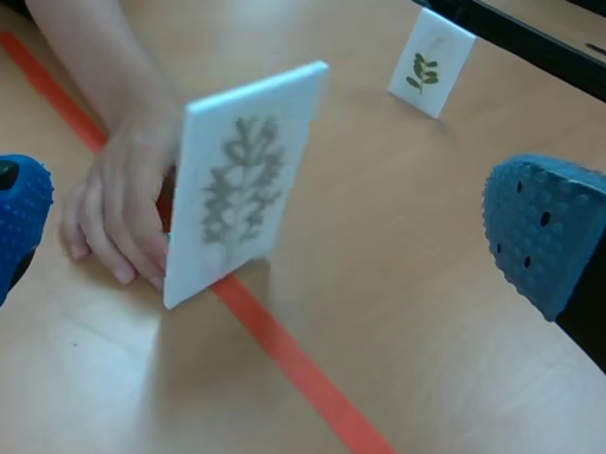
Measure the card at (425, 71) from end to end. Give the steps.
True size ≈ 9.6 cm
Opposite edges: (410, 104), (451, 21)
Apparent size = sqrt((451 - 410)^2 + (104 - 21)^2) = 93 px
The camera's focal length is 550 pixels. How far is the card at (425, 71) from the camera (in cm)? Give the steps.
Distance from the camera = focal length * true size / apparent size = 550 * 9.6 / 93 = 56.8 cm
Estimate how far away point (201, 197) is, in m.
0.285
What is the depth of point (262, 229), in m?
0.353
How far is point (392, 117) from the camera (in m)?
0.562
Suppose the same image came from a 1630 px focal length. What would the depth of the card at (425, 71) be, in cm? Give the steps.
Distance from the camera = focal length * true size / apparent size = 1630 * 9.6 / 93 = 168.3 cm
